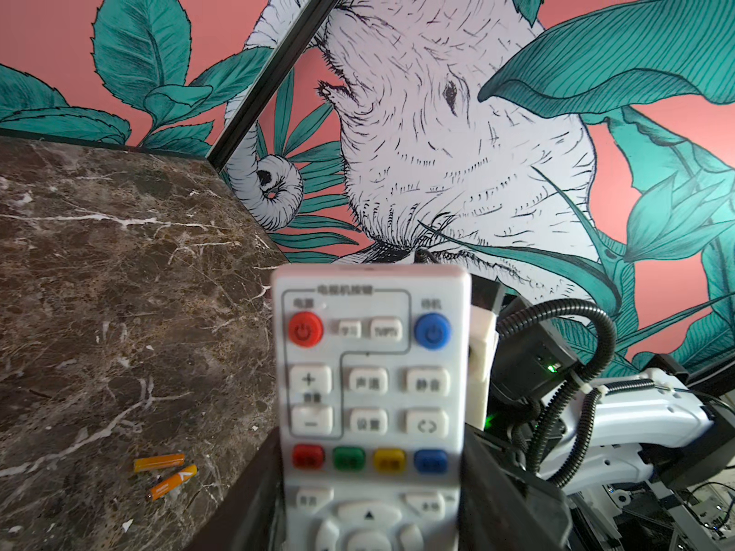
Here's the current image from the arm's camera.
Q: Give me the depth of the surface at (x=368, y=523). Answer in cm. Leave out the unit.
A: 8.3
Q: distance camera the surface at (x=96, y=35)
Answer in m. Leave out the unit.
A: 0.421
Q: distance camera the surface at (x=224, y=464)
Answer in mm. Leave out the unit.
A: 355
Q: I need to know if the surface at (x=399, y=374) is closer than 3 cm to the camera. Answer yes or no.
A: No
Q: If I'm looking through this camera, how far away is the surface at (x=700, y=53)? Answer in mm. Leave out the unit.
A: 478
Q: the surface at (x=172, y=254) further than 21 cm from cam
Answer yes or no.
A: Yes
